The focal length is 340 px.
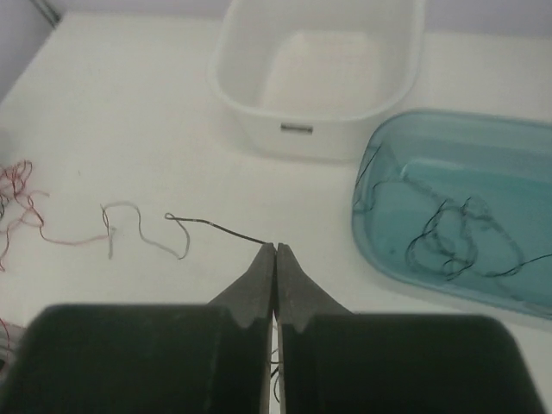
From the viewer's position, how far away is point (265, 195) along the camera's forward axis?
553mm

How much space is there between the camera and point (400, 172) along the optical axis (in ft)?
1.741

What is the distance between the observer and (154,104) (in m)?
0.672

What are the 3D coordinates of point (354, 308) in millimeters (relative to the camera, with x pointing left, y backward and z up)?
(-106, -462, -133)

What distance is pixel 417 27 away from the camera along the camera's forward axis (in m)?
0.465

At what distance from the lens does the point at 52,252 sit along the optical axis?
1.862 feet

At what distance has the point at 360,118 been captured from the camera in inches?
16.34

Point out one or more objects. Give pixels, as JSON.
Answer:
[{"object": "teal tray", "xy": [379, 250]}]

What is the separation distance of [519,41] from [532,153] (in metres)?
0.259

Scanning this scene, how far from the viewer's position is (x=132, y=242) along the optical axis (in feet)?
1.814

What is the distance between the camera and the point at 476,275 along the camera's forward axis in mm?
452

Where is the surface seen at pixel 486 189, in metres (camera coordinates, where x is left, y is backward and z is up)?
(-0.314, -0.500, 0.033)

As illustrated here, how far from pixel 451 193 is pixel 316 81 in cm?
31.4

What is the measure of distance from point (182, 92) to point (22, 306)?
1.540ft

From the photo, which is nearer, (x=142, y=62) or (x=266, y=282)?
(x=266, y=282)

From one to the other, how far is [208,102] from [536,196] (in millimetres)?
571

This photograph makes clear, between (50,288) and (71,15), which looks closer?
(50,288)

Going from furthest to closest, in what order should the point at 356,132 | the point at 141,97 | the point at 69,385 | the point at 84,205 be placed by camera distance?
the point at 141,97 > the point at 84,205 > the point at 356,132 > the point at 69,385
